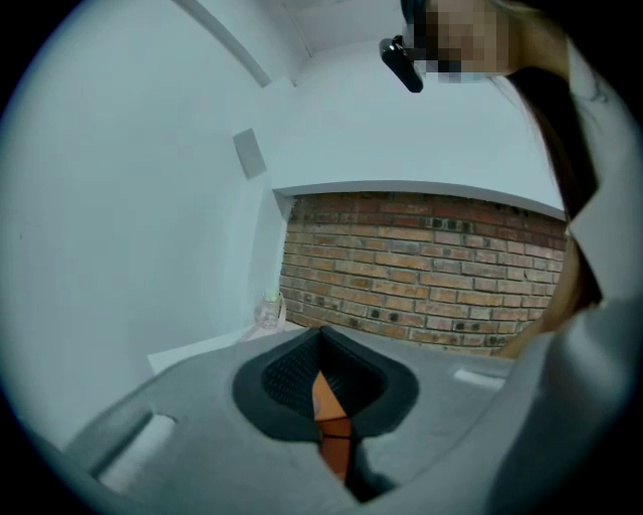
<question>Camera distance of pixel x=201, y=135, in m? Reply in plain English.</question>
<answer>Pixel x=201, y=135 is at a depth of 0.433 m.</answer>
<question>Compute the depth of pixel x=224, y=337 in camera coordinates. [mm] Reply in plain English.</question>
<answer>Relative to the camera, pixel x=224, y=337 sits at a depth of 480 mm.</answer>
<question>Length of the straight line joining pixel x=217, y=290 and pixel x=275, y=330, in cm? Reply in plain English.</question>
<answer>The segment joining pixel x=217, y=290 and pixel x=275, y=330 has a length of 32.9 cm.</answer>
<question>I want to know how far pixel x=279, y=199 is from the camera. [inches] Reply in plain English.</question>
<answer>Along the camera's viewing axis, pixel x=279, y=199 is 30.2 in out.</answer>
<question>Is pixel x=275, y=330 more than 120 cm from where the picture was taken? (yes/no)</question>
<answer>no</answer>
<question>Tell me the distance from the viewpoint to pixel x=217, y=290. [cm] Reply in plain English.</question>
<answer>Looking through the camera, pixel x=217, y=290 is about 61.7 cm away.</answer>
